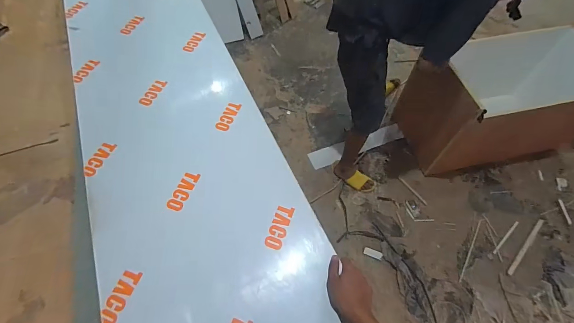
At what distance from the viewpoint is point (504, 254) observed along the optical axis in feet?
4.996

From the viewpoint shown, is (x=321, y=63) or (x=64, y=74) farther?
(x=321, y=63)

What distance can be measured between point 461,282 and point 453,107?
846mm

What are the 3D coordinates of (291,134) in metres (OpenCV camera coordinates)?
(0.026, -0.169, 1.861)

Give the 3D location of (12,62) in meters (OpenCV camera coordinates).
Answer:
(-0.981, -0.355, 1.066)

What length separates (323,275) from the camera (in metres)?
0.667

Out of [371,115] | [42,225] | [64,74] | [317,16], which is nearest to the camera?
[42,225]

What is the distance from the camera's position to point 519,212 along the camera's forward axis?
160.7 cm

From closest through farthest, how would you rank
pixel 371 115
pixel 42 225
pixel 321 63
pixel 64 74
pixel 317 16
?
pixel 42 225, pixel 64 74, pixel 371 115, pixel 321 63, pixel 317 16

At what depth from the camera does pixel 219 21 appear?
2.185 metres

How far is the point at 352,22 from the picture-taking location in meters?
1.212

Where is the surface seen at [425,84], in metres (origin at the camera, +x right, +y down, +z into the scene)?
(0.732, -0.405, 1.569)

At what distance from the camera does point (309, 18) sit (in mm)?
2461

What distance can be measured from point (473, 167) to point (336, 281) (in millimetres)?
1486

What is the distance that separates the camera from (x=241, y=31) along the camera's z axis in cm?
220.4

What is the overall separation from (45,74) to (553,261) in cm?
240.9

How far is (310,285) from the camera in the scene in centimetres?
66.5

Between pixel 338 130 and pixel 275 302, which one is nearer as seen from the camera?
pixel 275 302

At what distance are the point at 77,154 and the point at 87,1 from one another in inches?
29.55

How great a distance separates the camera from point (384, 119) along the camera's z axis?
6.307 ft

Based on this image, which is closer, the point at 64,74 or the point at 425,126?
the point at 64,74

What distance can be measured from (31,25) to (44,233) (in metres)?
0.926

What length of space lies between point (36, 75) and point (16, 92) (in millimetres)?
91
